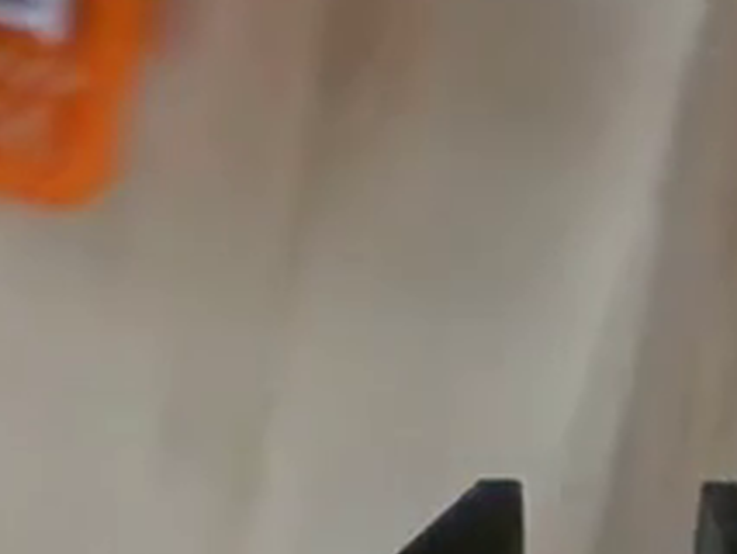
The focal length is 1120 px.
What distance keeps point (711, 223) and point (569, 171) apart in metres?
0.032

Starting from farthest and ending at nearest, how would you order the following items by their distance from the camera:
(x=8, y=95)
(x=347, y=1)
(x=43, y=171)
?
1. (x=347, y=1)
2. (x=8, y=95)
3. (x=43, y=171)

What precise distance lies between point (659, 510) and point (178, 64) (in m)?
0.141

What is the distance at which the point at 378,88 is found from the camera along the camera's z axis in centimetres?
22.8

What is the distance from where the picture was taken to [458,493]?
252 mm

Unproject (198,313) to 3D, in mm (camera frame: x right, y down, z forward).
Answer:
(-35, 8, 246)

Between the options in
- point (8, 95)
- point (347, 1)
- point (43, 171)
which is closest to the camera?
point (43, 171)

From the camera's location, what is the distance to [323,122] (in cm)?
23.1

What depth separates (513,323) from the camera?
0.785 ft

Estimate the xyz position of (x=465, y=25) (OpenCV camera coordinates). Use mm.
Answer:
(20, -49, 223)

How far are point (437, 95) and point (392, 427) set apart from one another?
7.3 cm

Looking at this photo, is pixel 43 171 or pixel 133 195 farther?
pixel 133 195

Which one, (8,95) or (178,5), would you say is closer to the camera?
(8,95)

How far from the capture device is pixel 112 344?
25.0 cm

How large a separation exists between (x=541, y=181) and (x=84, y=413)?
11.2 cm

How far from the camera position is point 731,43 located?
0.218m

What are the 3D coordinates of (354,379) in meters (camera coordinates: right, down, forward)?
(-0.002, 0.022, 0.246)

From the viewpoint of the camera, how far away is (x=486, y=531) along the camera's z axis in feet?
0.300

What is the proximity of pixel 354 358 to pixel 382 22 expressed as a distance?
7.1 cm

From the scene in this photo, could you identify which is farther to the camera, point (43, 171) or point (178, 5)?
point (178, 5)

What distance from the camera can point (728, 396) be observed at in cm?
23.9

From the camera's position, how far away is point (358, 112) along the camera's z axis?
0.230 m

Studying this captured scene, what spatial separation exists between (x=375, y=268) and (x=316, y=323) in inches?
0.71
